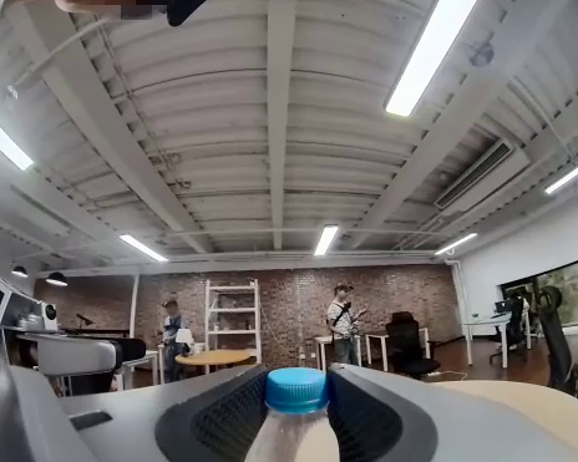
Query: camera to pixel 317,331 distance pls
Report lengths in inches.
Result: 150.6 inches
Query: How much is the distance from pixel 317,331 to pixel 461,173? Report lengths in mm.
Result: 4170 millimetres
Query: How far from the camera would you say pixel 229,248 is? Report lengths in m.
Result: 4.601 metres
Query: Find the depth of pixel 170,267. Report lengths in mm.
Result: 4252 millimetres
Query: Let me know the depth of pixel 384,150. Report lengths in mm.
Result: 2150 millimetres
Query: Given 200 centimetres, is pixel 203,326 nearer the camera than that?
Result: no
